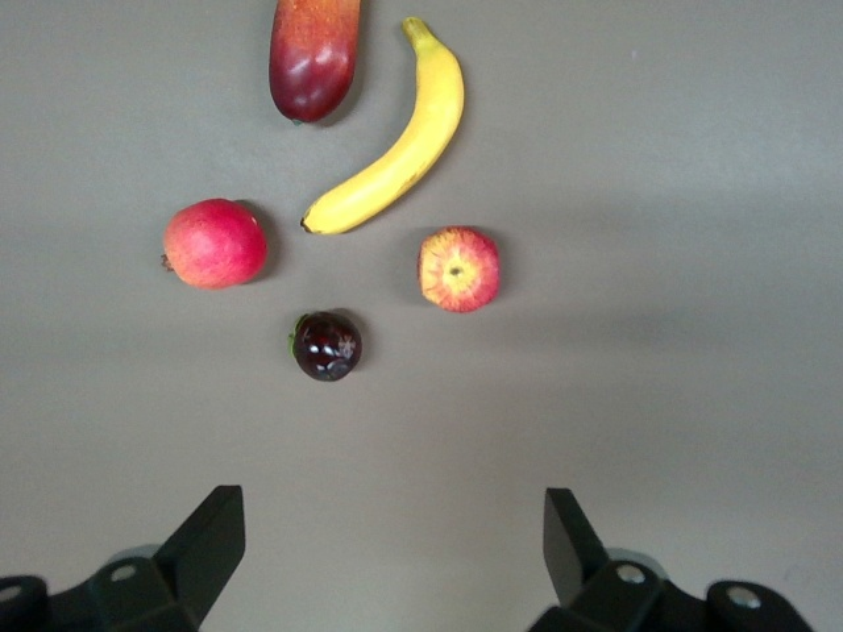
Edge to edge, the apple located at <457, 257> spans 2.5in.
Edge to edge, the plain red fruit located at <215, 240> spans 3.1in.
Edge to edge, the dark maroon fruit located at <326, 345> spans 2.4in.
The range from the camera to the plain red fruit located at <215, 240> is 15.7in.
